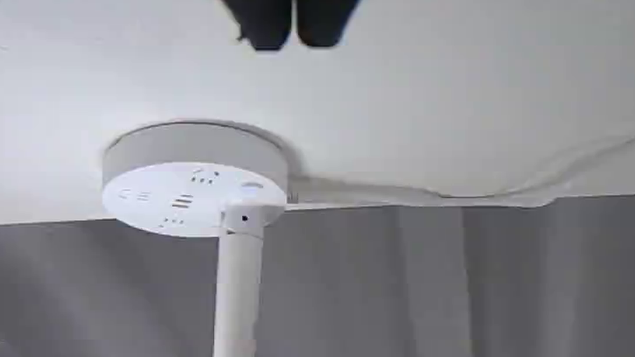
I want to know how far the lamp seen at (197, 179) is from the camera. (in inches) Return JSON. {"answer_in": 22.6}
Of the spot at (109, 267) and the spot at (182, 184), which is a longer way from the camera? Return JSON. {"answer": "spot at (109, 267)"}
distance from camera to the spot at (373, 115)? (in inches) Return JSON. {"answer_in": 22.1}
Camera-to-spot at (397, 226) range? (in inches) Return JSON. {"answer_in": 57.8}
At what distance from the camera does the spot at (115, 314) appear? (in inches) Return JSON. {"answer_in": 57.2}
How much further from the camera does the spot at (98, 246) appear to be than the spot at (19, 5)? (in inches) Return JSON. {"answer_in": 41.8}
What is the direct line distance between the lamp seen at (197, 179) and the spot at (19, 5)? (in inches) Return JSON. {"answer_in": 7.2}
